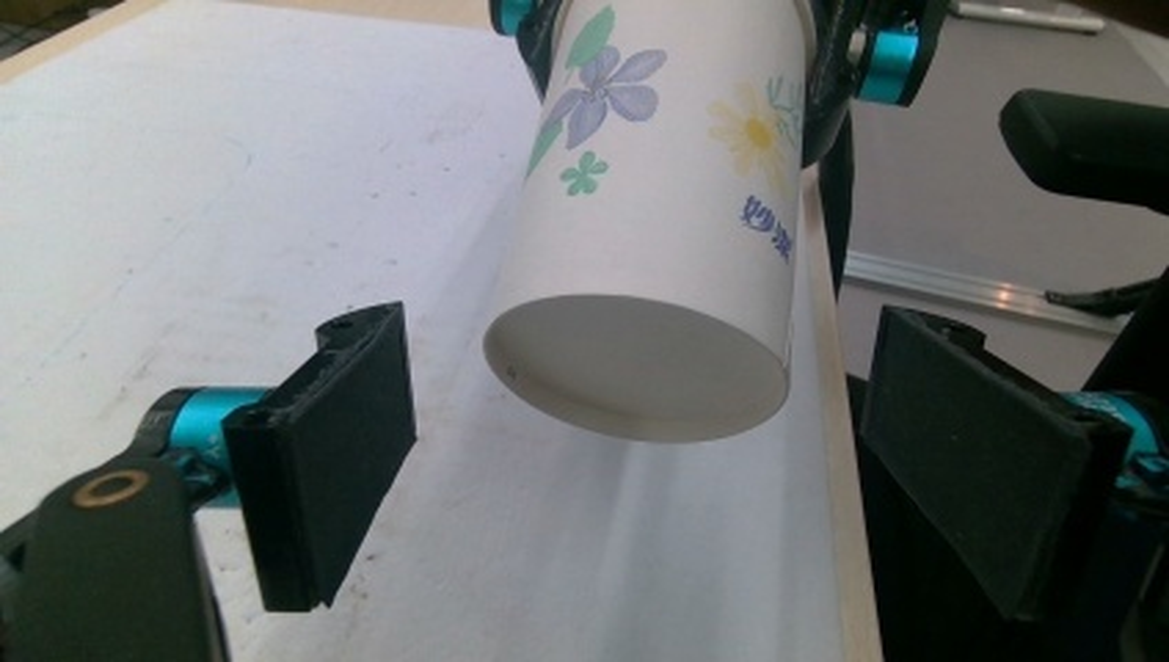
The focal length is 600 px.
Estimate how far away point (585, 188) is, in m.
0.10
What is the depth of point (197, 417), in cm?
7.7
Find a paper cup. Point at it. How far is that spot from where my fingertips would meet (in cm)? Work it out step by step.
Where the fingertips would meet: pixel (635, 369), depth ~ 11.4 cm
Paper cup: pixel (638, 332), depth ~ 9.5 cm
Forward = object depth - fingertip depth = 9.5 - 11.4 = -1.9 cm
Right of the fingertips ~ -0.1 cm
Down from the fingertips ~ -0.7 cm
Total distance = sqrt(forward**2 + right**2 + down**2) = sqrt((-1.9)**2 + (-0.1)**2 + (-0.7)**2) = 2.0 cm
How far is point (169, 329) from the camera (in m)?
0.25
